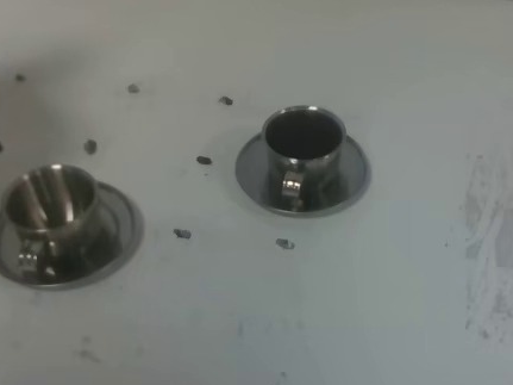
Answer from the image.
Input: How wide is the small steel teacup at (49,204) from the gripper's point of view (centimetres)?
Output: I'd say 5.1 centimetres.
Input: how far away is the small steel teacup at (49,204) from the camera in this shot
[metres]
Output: Maybe 0.467 metres.
